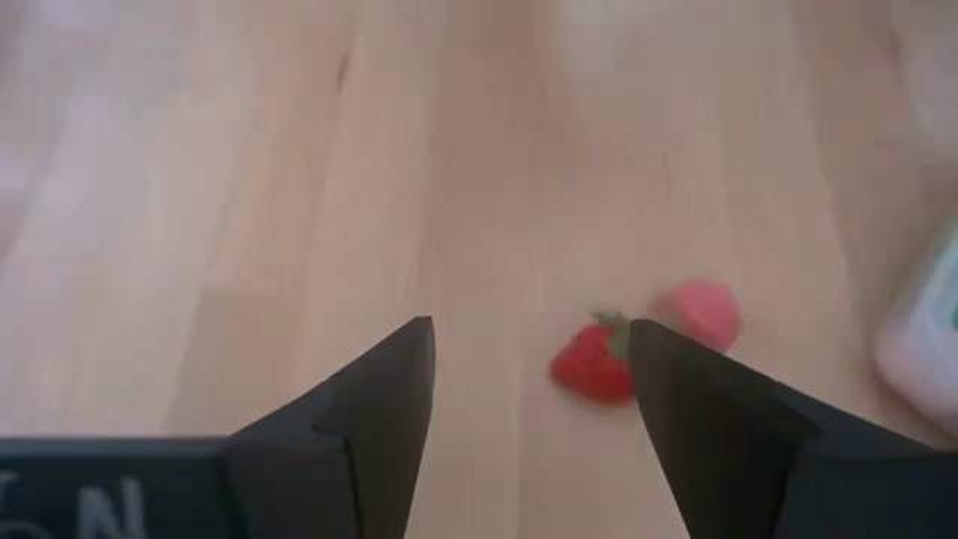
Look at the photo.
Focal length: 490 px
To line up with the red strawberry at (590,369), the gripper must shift right.
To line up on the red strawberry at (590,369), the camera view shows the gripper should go down.
